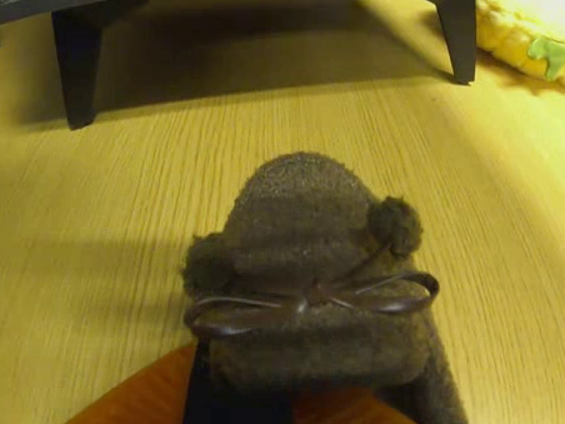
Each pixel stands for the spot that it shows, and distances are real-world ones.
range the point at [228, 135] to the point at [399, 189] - 11.8 cm
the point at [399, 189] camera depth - 23.3 cm
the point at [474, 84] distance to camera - 30.8 cm
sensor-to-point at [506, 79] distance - 31.6 cm
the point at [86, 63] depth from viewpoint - 25.4 cm
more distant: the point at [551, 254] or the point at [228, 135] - the point at [228, 135]
